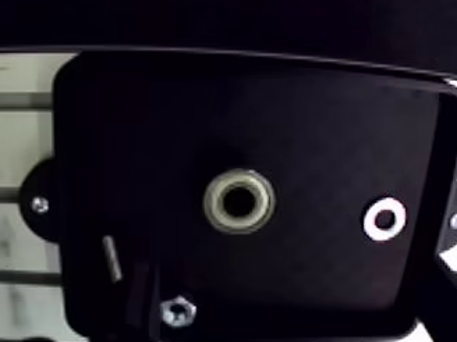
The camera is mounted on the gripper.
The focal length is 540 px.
Planning a pinch grasp on the silver bearing located at column 243, row 184: how wide is it (cm)?

3.5 cm

